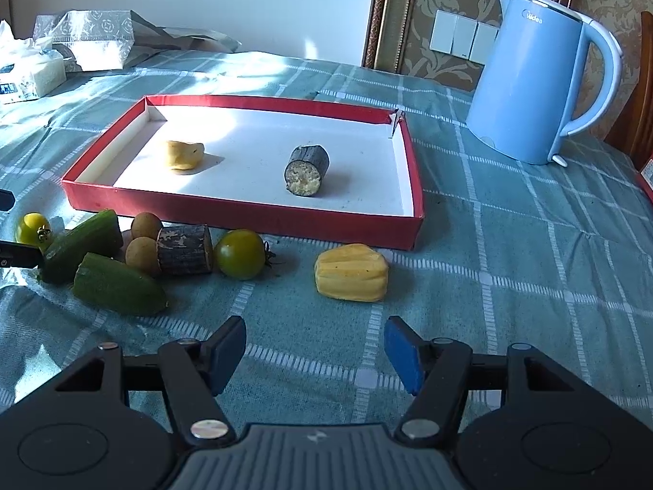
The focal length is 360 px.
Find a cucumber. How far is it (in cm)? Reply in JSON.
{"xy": [103, 282], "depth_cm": 20.1}
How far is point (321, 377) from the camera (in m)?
0.202
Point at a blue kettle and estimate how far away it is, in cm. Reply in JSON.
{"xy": [528, 87], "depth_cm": 38.6}
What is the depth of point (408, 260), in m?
0.278
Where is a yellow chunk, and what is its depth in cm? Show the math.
Pixel: (349, 272)
Endpoints: (314, 269), (387, 274)
Apparent size = sqrt((387 - 314)^2 + (274 - 269)^2) = 73 px
True size: about 4.8 cm
Depth = focal length * true size / apparent size = 360 * 4.8 / 73 = 23.7 cm
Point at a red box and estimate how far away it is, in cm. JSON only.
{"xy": [389, 178], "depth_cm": 35.0}
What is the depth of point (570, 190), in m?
0.399
